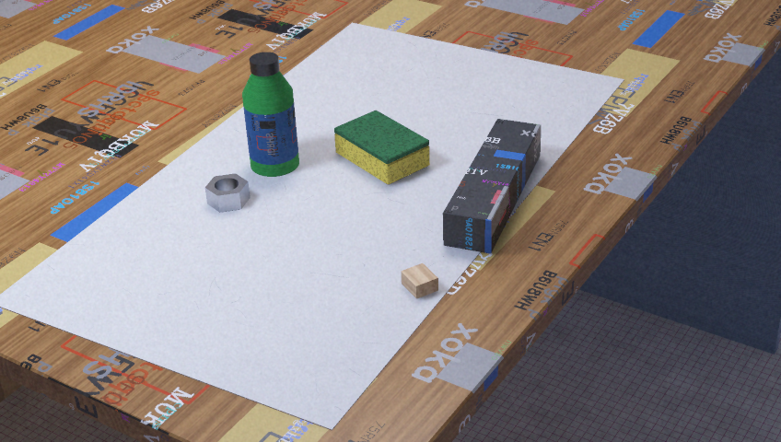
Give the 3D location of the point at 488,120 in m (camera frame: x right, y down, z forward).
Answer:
(0.111, -0.114, 1.418)

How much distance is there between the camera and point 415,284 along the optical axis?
1.145 m

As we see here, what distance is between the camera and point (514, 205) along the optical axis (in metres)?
1.268

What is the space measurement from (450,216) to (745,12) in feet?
2.118

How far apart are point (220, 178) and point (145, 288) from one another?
0.169m

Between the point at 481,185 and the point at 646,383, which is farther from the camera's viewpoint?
the point at 646,383

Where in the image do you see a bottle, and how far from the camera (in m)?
(270,118), 1.296 m

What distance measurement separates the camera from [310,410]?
3.392 ft

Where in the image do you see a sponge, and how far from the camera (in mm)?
(382, 146), 1316 mm

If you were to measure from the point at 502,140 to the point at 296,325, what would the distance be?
32.1 centimetres

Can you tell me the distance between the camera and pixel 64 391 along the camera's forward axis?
108.0 cm

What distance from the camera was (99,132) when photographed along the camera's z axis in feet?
4.700

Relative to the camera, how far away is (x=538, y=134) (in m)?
1.322

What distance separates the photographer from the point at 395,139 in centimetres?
132.8

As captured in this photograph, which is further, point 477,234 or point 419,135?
point 419,135

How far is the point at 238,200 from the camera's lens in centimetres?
127.9

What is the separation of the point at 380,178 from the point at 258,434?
38.4 cm

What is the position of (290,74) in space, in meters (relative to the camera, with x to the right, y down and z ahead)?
(-0.121, -0.179, 1.530)
